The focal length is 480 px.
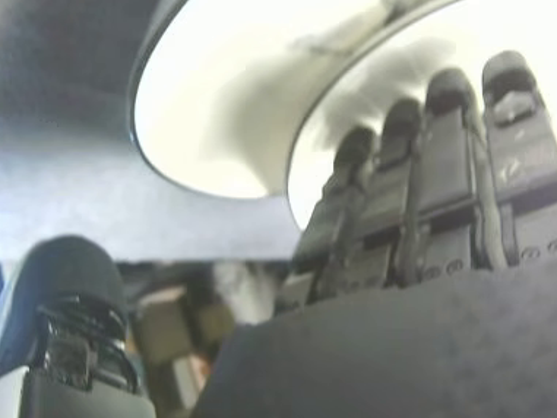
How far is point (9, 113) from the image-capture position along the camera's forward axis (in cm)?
16.6

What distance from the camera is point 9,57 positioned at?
0.14 meters

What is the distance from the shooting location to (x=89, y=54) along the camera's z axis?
15.3 centimetres

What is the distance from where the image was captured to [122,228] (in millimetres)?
290

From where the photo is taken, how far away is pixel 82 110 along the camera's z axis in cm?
17.6

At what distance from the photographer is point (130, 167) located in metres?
0.23

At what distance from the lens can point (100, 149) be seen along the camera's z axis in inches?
7.98
